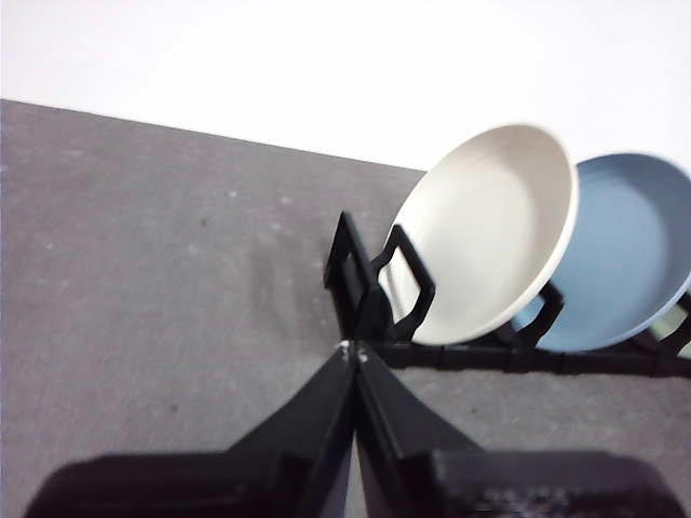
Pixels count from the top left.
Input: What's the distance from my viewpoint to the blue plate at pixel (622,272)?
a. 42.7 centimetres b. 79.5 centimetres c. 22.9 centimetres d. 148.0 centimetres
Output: a.
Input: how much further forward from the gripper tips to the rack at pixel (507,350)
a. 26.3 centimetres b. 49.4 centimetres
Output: a.
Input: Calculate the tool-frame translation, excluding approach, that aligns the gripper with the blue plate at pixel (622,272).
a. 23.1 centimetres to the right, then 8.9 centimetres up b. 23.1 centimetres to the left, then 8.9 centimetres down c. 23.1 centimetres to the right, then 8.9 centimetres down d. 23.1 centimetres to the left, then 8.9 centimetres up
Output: c.
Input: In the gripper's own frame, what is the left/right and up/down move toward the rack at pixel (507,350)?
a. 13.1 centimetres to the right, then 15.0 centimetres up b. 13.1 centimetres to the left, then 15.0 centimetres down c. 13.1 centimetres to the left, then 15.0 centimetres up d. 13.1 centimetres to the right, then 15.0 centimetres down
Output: d.
